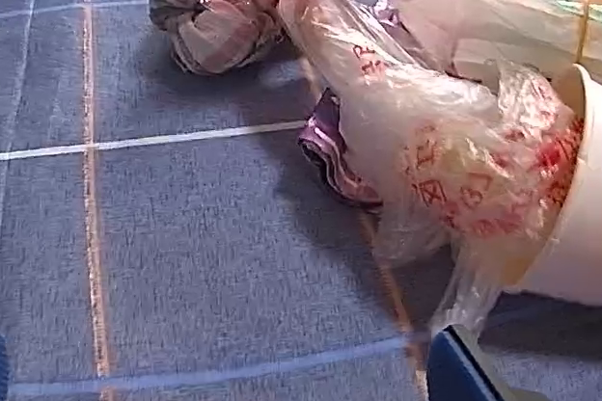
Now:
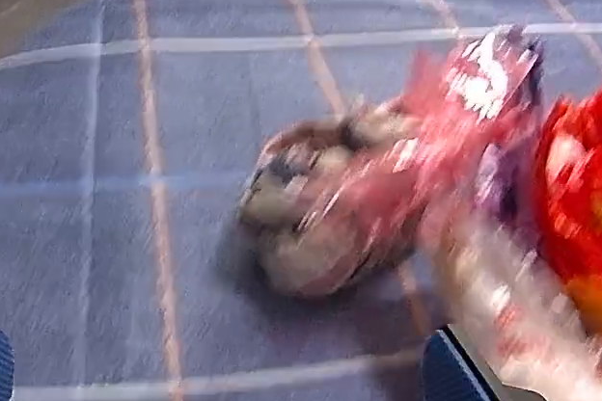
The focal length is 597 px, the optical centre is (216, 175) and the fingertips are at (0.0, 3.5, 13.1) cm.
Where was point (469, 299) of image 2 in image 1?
[332, 36]
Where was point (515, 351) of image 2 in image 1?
[374, 69]
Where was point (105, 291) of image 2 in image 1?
[36, 83]
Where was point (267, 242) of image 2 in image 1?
[172, 23]
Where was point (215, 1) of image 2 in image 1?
out of view
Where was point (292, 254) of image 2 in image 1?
[192, 29]
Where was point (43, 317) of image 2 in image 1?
out of view
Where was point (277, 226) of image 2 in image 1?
[179, 8]
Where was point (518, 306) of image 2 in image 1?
[378, 40]
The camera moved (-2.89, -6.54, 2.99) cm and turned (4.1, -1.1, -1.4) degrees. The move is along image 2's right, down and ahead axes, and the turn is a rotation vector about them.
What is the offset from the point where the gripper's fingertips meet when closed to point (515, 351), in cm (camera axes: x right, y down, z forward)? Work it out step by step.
In image 1: (374, 69)
Lens distortion: too large to triangulate
Estimated depth ~ 14.1 cm
Right of the camera ~ 8.0 cm
Down from the camera ~ 4.7 cm
Offset = (right, down, depth) - fingertips = (8.0, 4.7, 14.1) - (0.0, 3.5, 13.1) = (8.0, 1.2, 1.0) cm
Between the fingers? no
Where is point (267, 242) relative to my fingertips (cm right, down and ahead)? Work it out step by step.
In image 1: (172, 23)
Lens distortion: small
With the camera's turn undone = (172, 23) rotated by (-4.1, 1.1, 1.4) degrees = (187, 67)
Disparity in y = 67 - 242 = -175 px
Pixels from centre = 67 - 175 = -108 px
Depth = (focal length * move down - pixels from centre * move ahead) / disparity = (597 * (-6.54) - (-108) * 2.99) / (-175) = (-3904.38 - (-322.92)) / (-175) = -3581.46 / (-175) = 20.5 cm
Right of the camera = (x - centre x) * depth / focal length = (267 - 216) * 20.5 / 597 = 1.8 cm
Down from the camera = (y - centre y) * depth / focal length = (242 - 175) * 20.5 / 597 = 2.3 cm
Offset = (right, down, depth) - fingertips = (1.8, 2.3, 20.5) - (0.0, 3.5, 13.1) = (1.8, -1.2, 7.4) cm
Between the fingers? no
